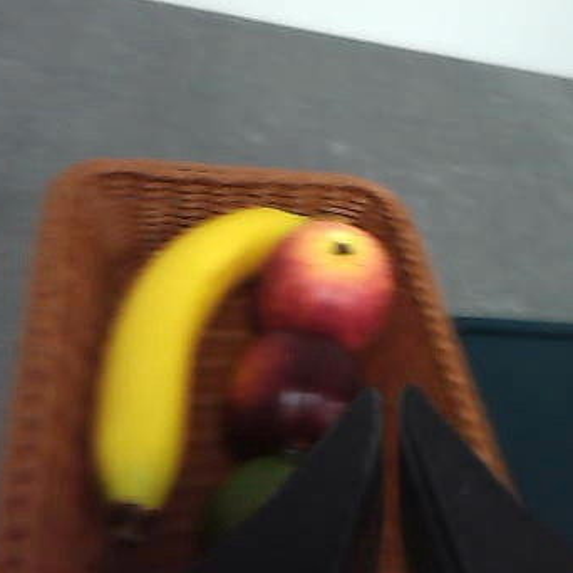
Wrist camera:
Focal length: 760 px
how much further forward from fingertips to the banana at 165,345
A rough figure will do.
Approx. 0.20m.
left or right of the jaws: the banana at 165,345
Left.
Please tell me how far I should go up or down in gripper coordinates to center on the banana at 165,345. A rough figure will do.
Down 0.10m.
